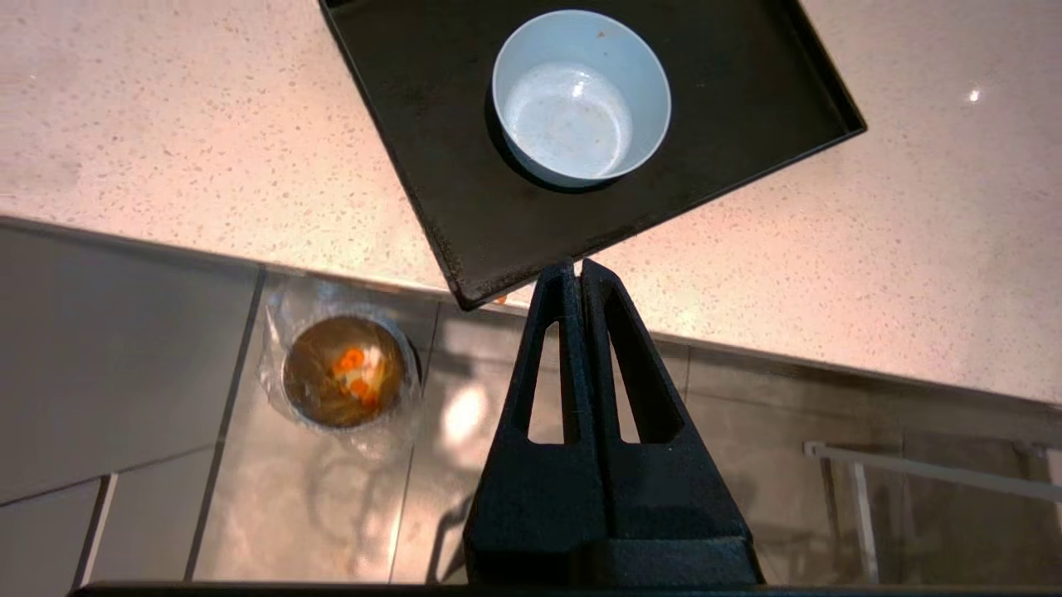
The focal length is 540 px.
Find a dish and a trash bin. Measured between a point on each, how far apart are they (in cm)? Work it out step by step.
Dish: pixel (581, 96), depth ~ 39.1 cm
Trash bin: pixel (345, 373), depth ~ 89.0 cm
Offset in the image plane ~ 43.1 cm
Depth offset = 89.0 - 39.1 = 49.9 cm
Distance = sqrt(offset in the image plane**2 + depth offset**2) = sqrt(43.1**2 + 49.9**2) = 65.9 cm
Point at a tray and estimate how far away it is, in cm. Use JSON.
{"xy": [746, 99], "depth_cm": 42.1}
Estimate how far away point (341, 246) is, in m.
0.35
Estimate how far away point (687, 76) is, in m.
0.41
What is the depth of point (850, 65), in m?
0.45
